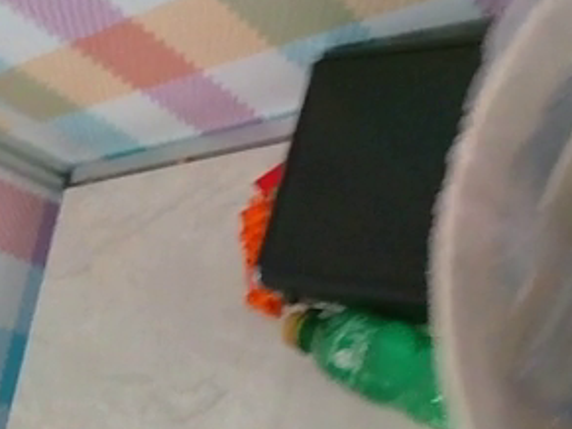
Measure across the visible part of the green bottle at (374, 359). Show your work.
Real size ≈ 5.3 cm
Opposite edges: (359, 392), (393, 321)
Size in the image = √((393 - 359)² + (392 - 321)²) = 79 px
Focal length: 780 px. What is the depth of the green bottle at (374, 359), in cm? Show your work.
Depth = focal length · real size / size in the image = 780 · 5.3 / 79 = 52.3 cm
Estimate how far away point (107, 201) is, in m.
0.877
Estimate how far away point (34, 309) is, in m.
0.956
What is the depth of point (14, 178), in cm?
95.4
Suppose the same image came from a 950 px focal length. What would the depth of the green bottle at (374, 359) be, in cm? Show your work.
Depth = focal length · real size / size in the image = 950 · 5.3 / 79 = 63.7 cm
